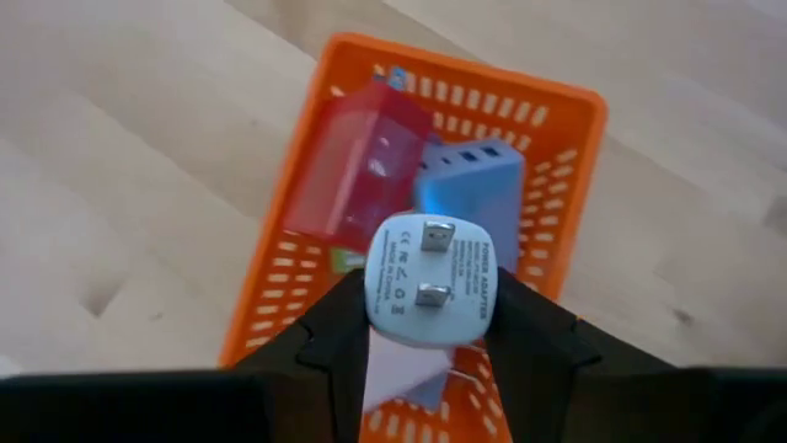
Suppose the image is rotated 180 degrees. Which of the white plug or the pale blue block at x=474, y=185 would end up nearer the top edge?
The white plug.
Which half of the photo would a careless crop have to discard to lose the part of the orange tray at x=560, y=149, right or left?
Right.
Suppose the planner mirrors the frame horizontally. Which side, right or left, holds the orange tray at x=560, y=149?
Left.
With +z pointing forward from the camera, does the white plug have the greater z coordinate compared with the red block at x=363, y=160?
No.
